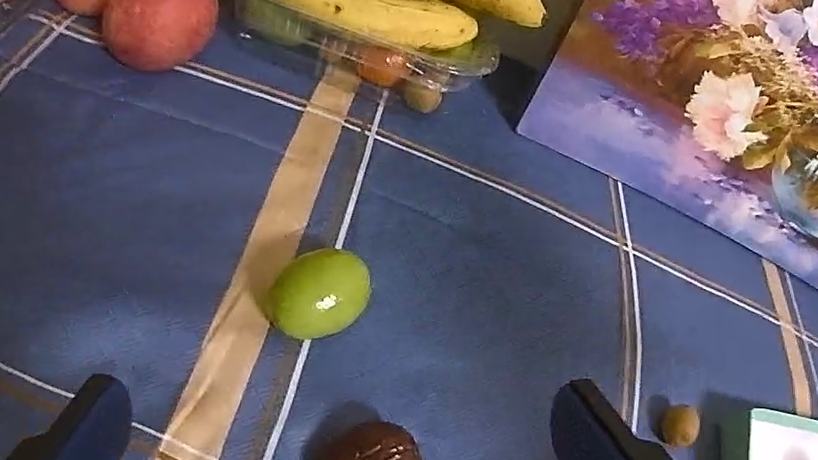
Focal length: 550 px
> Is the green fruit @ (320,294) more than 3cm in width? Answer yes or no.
Yes
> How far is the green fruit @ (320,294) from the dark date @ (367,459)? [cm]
7.6cm
